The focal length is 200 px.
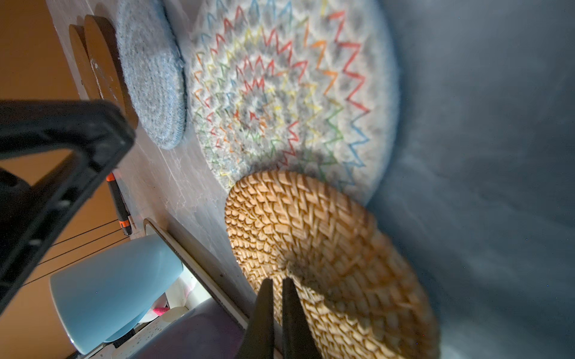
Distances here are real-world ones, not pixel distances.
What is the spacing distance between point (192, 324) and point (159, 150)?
15.0 cm

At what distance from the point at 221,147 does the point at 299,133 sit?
0.053 m

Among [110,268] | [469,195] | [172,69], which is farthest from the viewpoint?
[110,268]

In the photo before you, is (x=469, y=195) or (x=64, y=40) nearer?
(x=469, y=195)

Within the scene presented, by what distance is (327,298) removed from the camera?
0.270 feet

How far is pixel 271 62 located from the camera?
0.074 m

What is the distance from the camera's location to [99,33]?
0.187m

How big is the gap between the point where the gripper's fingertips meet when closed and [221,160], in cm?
6.9

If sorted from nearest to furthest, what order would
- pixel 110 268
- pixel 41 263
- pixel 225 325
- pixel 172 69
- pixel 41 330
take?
1. pixel 172 69
2. pixel 225 325
3. pixel 110 268
4. pixel 41 263
5. pixel 41 330

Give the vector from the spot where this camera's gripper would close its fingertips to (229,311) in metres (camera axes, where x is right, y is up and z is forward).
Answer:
(-0.039, -0.050, 0.063)

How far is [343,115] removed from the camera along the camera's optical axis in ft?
0.206

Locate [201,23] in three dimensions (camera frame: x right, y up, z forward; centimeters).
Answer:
(-3.6, 6.4, 9.2)

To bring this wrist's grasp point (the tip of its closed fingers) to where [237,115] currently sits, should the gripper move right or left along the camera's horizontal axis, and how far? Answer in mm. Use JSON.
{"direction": "left", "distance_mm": 20}

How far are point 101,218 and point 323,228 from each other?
2.557 feet

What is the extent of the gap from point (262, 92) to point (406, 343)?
97mm

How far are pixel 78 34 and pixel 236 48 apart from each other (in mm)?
302

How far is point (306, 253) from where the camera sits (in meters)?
0.082

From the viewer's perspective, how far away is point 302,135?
2.93 inches

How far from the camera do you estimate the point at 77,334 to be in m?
0.173

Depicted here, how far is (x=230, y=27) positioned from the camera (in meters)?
0.081

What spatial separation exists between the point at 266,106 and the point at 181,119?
3.55 inches

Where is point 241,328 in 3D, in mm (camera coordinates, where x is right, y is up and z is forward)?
(-30, -110, 152)

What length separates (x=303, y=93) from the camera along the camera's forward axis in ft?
0.225

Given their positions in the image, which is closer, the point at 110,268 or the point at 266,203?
the point at 266,203

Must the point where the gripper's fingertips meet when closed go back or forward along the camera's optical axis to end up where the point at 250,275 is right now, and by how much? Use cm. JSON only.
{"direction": "forward", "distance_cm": 2.6}

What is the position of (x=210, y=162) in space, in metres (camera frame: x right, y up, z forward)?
(-0.041, 0.006, 0.118)

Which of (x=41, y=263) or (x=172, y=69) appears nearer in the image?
(x=172, y=69)
